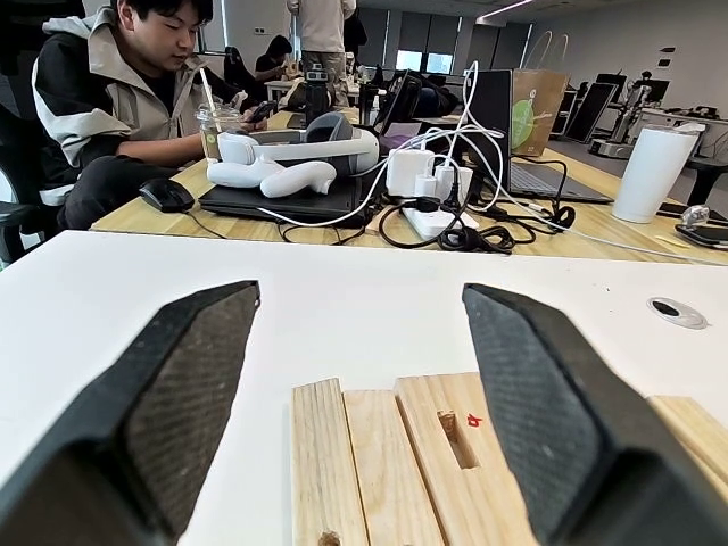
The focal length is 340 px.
Q1. What is the direct line distance between the spot at [174, 269] and the spot at [331, 314], in cm? Just the number.
A1. 19.0

Q2. 10 cm: is the spot at [331, 314] farther than that from the camera? Answer yes or no.
A2. Yes

Q3. How far does the camera sit from the spot at [46, 154], in cm? Just the number.
A3. 90.1

Q4. I'm trying to figure out if the spot at [543, 328] or the spot at [308, 464] is closer to the camera. Which?
A4. spot at [543, 328]

Q5. dist the spot at [666, 432] to the spot at [444, 184], in cm? Just the number.
A5. 55.9

